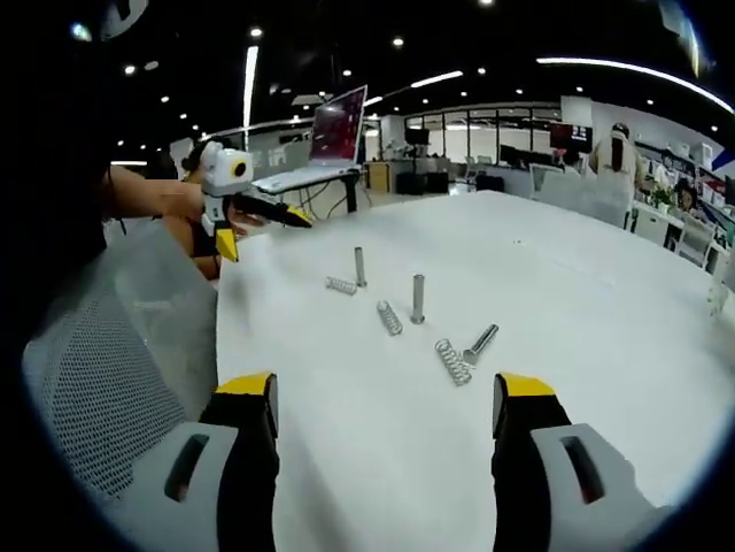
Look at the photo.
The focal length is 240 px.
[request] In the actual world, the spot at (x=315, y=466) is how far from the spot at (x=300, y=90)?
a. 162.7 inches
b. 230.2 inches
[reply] b. 230.2 inches
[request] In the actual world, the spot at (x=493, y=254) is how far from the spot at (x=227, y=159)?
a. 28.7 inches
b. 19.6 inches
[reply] b. 19.6 inches
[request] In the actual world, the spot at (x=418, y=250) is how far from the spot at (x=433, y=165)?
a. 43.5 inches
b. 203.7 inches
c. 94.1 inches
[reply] b. 203.7 inches
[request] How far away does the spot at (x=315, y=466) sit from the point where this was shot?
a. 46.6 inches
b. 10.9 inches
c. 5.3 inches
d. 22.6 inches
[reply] c. 5.3 inches
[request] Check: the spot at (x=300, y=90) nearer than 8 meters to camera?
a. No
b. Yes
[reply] b. Yes
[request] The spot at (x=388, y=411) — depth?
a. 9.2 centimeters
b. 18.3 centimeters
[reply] b. 18.3 centimeters
